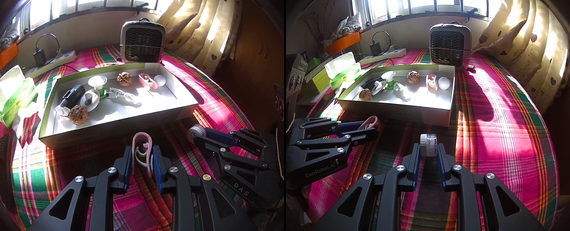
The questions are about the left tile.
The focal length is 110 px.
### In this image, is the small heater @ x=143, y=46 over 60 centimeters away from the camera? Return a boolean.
False

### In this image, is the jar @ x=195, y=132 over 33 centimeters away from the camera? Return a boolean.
False

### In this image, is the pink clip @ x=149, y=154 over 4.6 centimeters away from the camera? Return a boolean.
True

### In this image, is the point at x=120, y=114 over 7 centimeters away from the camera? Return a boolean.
True

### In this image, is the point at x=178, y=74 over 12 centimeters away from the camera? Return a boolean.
True

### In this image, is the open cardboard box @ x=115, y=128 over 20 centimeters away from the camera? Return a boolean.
False

